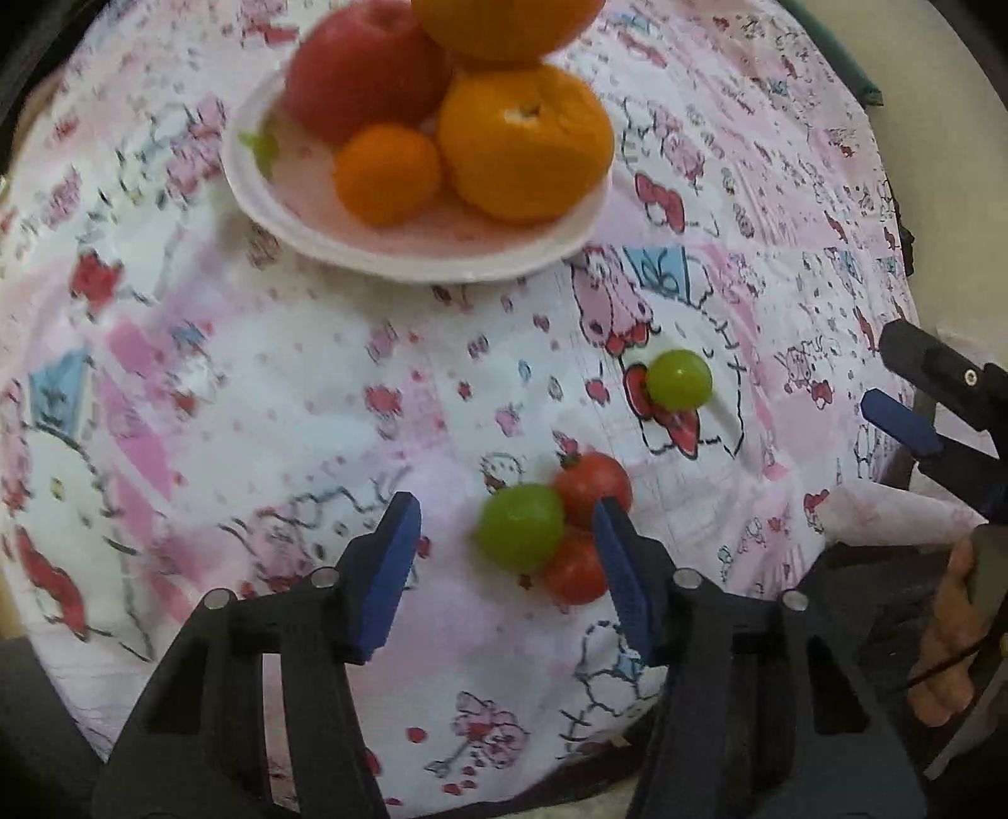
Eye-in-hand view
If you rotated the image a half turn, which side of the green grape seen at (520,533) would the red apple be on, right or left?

right

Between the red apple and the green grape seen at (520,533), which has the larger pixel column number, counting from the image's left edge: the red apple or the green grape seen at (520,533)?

the green grape

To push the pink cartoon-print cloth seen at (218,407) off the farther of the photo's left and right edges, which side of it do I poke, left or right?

left

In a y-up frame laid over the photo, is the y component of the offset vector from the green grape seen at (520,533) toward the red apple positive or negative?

positive

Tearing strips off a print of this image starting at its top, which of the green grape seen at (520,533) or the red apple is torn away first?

the red apple

